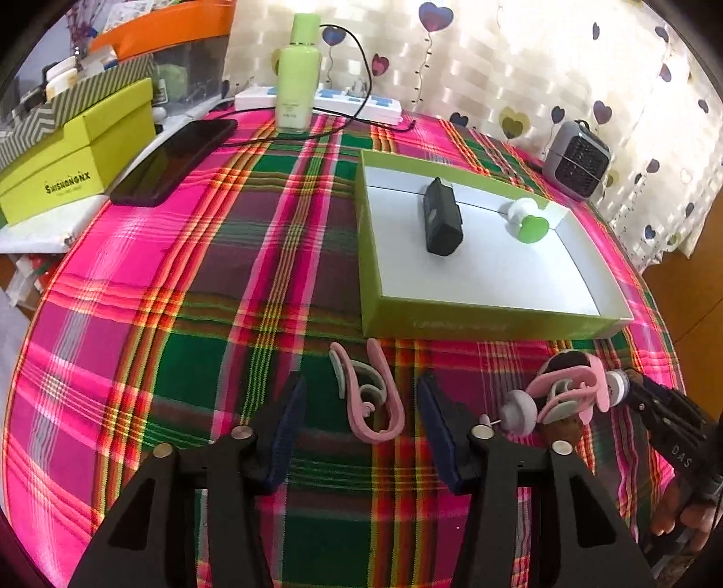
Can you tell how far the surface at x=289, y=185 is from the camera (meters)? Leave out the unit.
0.210
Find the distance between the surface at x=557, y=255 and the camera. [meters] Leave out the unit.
0.231
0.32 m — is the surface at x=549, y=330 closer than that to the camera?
Yes.
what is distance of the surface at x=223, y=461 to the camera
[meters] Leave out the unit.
0.062
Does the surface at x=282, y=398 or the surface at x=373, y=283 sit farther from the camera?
surface at x=373, y=283
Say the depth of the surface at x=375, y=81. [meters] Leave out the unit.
0.395
